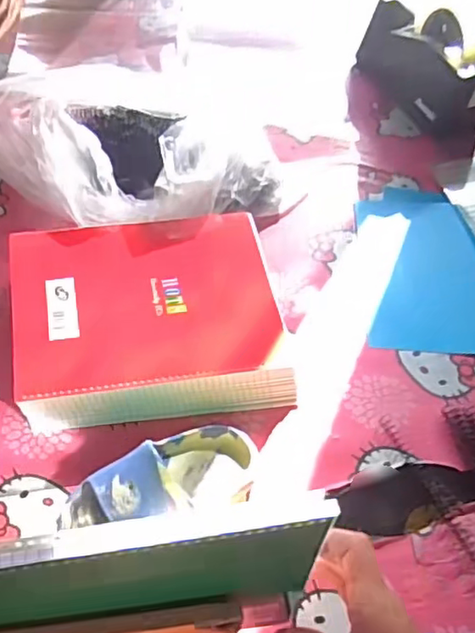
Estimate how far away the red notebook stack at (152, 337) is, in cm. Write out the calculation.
Endpoints: (12, 337), (278, 307)
Physical span ~ 26.4 cm
Span in the image = sqrt((278 - 12)**2 + (337 - 307)**2) = 268 px
Focal length ~ 610 px
Depth = focal length * physical span / span in the image = 610 * 26.4 / 268 = 60.1 cm
